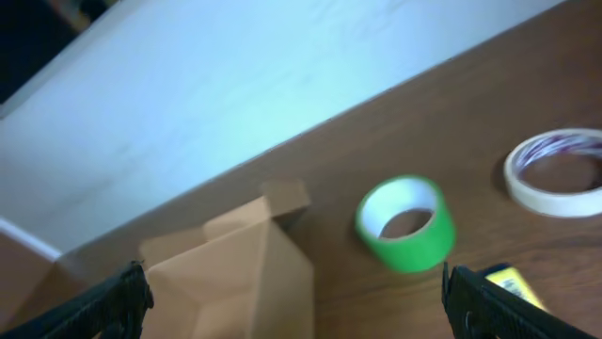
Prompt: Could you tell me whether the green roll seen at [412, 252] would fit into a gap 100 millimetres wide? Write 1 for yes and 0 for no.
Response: 1

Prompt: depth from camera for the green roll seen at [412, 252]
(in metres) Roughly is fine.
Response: 0.29 metres from the camera.

